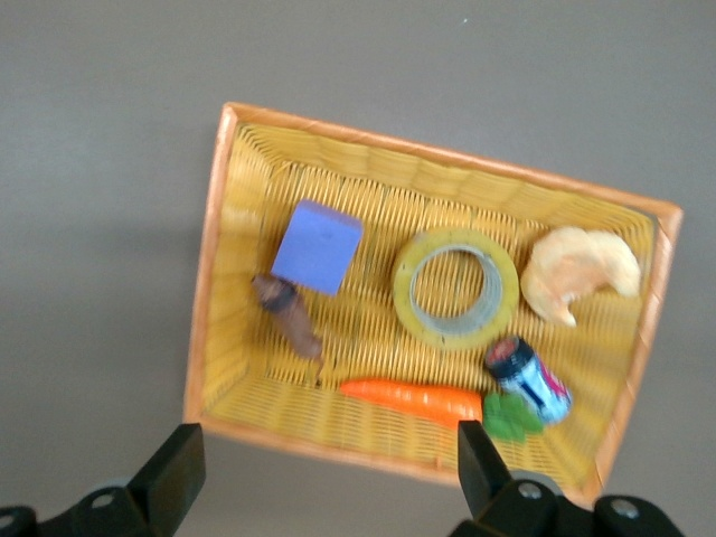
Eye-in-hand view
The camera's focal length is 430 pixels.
(1) Where along the depth axis is the tape, counting from the camera?
Solution: Approx. 38.2 centimeters.
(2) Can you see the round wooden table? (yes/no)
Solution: No.
(3) Compute the depth of the surface at column 215, row 426 in camera coordinates.
Solution: Approx. 38.5 centimeters.
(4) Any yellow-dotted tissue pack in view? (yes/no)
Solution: No.
(5) Tell me the distance from the camera to the surface at column 310, row 284.
Solution: Approx. 36.7 centimeters.
